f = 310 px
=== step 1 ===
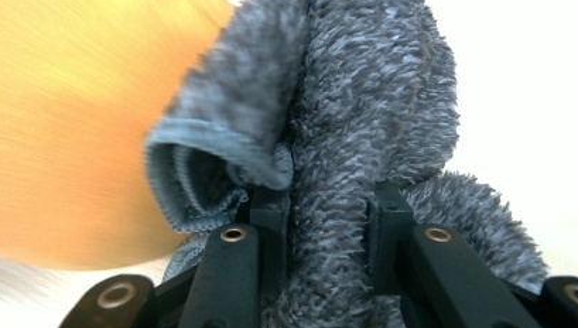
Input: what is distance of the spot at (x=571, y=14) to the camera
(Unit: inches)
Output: The spot at (x=571, y=14) appears at a camera distance of 7.1 inches.
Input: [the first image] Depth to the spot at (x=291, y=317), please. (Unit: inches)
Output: Relative to the camera, the spot at (x=291, y=317) sits at a depth of 3.1 inches.
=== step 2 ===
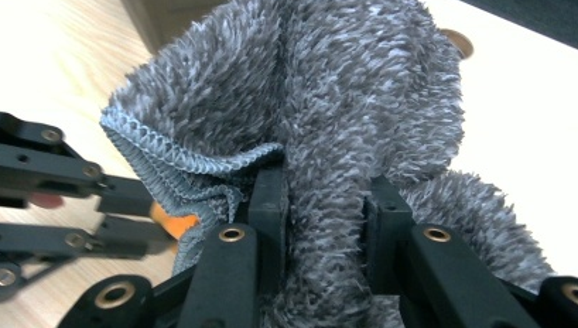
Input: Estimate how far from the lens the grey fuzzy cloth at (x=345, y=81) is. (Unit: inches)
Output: The image puts the grey fuzzy cloth at (x=345, y=81) at a depth of 3.3 inches.
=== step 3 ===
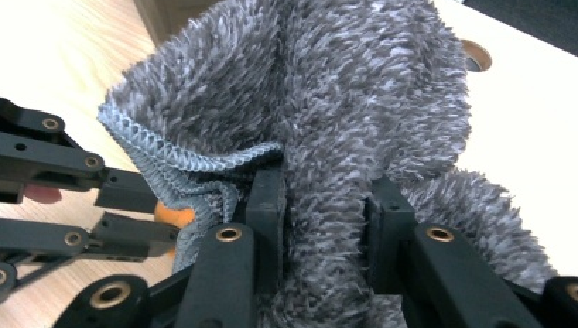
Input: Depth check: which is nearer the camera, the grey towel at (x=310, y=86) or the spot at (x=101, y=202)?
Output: Between the grey towel at (x=310, y=86) and the spot at (x=101, y=202), the lens is nearest to the grey towel at (x=310, y=86).
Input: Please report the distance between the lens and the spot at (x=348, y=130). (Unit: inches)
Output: The image puts the spot at (x=348, y=130) at a depth of 3.2 inches.
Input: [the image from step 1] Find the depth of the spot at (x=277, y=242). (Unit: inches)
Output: Seen from the camera, the spot at (x=277, y=242) lies at a depth of 3.0 inches.
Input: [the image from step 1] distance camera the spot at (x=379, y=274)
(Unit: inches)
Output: From where the picture was taken, the spot at (x=379, y=274) is about 3.0 inches away.
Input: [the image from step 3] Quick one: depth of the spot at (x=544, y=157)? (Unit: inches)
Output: Seen from the camera, the spot at (x=544, y=157) lies at a depth of 10.6 inches.
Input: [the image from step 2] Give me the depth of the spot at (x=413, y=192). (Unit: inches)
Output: The distance between the lens and the spot at (x=413, y=192) is 3.9 inches.
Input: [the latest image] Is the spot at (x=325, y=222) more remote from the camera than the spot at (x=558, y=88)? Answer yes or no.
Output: No.
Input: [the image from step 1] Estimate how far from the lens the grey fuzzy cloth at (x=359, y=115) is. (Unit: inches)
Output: From the lens, the grey fuzzy cloth at (x=359, y=115) is about 3.3 inches away.
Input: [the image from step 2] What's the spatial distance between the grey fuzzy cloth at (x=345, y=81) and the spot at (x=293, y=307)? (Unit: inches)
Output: The real-world distance between the grey fuzzy cloth at (x=345, y=81) and the spot at (x=293, y=307) is approximately 2.4 inches.
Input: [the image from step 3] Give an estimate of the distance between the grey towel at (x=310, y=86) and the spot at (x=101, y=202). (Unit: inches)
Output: The segment joining the grey towel at (x=310, y=86) and the spot at (x=101, y=202) has a length of 4.5 inches.
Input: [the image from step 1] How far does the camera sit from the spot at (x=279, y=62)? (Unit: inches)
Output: In camera coordinates, the spot at (x=279, y=62) has a depth of 3.2 inches.
